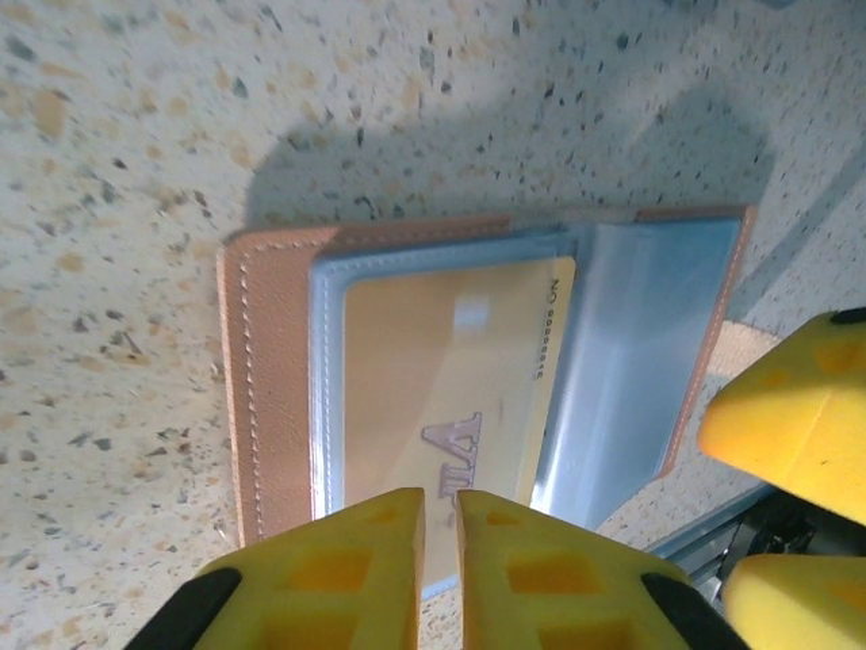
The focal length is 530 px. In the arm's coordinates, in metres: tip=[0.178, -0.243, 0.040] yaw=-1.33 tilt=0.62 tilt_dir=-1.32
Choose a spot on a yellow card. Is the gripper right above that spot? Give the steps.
Yellow card: at (452, 351)
Where the gripper would land: (382, 453)
Offset right in the image ≈ 0.017 m
Offset up in the image ≈ 0.019 m
Image right, in the arm's axes = (cos(yaw), sin(yaw)) = (cos(-1.33), sin(-1.33)) = (0.238, -0.971)
Image up, in the arm's axes = (-sin(yaw), cos(yaw)) = (0.971, 0.238)
Move = offset right × image right + offset up × image up = 0.017 × (0.238, -0.971) + 0.019 × (0.971, 0.238) = (0.022, -0.012) m
Goal = tip + move = (0.178, -0.243) + (0.022, -0.012) = (0.200, -0.255) m
Distance to move = √(0.022² + (-0.012)²) = 0.025 m
Lined up (within 0.02 m)? 0.025 ≥ 0.02, so no
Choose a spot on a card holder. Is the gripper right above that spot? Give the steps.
Card holder: at (656, 270)
Where the gripper would land: (382, 453)
Offset right in the image ≈ 0.081 m
Offset up in the image ≈ 0.023 m
Image right, in the arm's axes = (cos(yaw), sin(yaw)) = (cos(-1.33), sin(-1.33)) = (0.238, -0.971)
Image up, in the arm's axes = (-sin(yaw), cos(yaw)) = (0.971, 0.238)
Move = offset right × image right + offset up × image up = 0.081 × (0.238, -0.971) + 0.023 × (0.971, 0.238) = (0.042, -0.073) m
Goal = tip + move = (0.178, -0.243) + (0.042, -0.073) = (0.220, -0.316) m
Distance to move = √(0.042² + (-0.073)²) = 0.084 m
Lined up (within 0.02 m)? 0.084 ≥ 0.02, so no
